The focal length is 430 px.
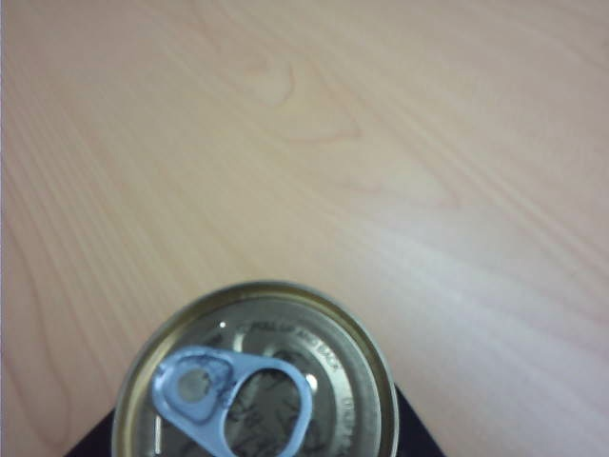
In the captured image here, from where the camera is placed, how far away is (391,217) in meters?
0.222

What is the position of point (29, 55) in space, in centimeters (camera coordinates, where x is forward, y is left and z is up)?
(33.6, 21.7, 13.3)

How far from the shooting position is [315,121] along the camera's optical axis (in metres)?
0.268

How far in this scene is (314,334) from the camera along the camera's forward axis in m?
0.090

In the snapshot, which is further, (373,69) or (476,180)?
(373,69)

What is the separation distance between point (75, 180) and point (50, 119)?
0.065 metres

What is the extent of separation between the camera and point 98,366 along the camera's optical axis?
0.189m

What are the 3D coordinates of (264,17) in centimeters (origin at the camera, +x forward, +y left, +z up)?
(34.1, 3.6, 16.4)

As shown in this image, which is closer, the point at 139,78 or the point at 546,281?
the point at 546,281

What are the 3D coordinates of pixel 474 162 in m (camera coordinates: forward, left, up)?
(0.239, -0.091, 0.036)

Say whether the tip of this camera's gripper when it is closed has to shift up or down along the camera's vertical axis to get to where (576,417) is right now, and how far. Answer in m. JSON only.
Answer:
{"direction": "down", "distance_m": 0.035}

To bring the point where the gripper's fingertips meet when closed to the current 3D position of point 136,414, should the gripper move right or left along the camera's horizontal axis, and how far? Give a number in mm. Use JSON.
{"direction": "left", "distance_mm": 25}

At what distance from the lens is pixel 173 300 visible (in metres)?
0.205

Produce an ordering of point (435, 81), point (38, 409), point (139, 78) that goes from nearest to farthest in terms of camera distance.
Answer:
point (38, 409), point (435, 81), point (139, 78)

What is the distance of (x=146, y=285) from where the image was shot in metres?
0.211

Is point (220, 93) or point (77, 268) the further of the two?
point (220, 93)

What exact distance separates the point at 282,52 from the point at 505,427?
0.873 feet

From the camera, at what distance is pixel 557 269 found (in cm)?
19.9

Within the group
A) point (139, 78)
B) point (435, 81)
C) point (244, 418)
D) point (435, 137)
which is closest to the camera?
point (244, 418)

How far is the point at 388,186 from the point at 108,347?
15.8cm

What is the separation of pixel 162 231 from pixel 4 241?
86 mm

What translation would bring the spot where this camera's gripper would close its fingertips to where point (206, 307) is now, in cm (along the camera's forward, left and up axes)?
(0.1, 1.4, 1.9)

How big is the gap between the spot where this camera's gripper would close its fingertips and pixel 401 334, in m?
0.104

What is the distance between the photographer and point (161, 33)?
338 mm

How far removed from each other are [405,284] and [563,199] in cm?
9.6

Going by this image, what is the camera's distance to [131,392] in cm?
8.7

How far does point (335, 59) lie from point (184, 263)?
17.9 cm
